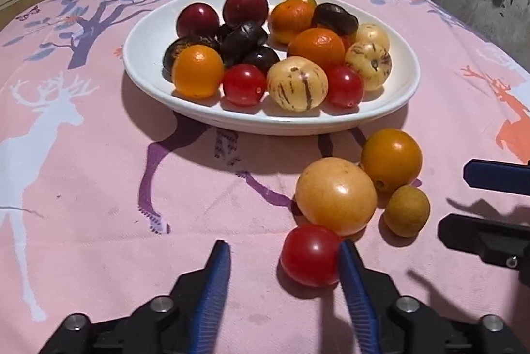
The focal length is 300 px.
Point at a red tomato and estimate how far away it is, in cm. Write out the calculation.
Location: (309, 254)
Endpoints: (307, 286), (313, 224)
Apparent size = sqrt((313 - 307)**2 + (286 - 224)**2) = 62 px
True size ~ 2.8 cm
Depth = focal length * true size / apparent size = 300 * 2.8 / 62 = 13.5 cm
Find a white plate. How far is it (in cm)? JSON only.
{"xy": [147, 40], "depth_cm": 22.7}
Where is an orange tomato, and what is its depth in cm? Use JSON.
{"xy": [199, 69], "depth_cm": 18.0}
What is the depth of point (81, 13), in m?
0.330
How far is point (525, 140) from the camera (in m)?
0.239
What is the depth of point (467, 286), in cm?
13.9
